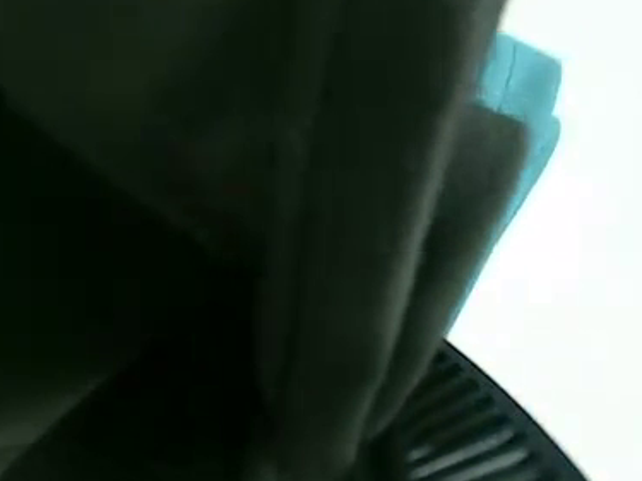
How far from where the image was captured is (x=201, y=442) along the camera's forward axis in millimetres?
98

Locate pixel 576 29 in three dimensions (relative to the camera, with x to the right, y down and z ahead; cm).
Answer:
(8.4, -6.9, 24.8)

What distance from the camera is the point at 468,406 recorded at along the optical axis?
4.03 inches

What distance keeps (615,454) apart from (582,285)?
2.28 inches

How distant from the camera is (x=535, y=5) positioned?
0.241 meters

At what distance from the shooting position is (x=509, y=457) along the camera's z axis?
0.302ft

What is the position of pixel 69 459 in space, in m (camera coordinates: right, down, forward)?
(-0.029, 0.025, 0.093)

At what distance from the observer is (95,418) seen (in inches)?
3.96

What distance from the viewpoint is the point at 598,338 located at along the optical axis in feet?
0.830

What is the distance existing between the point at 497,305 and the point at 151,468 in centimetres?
16.4

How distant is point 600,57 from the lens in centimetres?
25.1

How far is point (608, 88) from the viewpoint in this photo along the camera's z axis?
25.3 cm

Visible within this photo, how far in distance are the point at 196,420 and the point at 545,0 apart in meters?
0.194

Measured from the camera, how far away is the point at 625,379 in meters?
0.258

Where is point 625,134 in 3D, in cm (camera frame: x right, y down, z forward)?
(10.3, -3.6, 25.6)
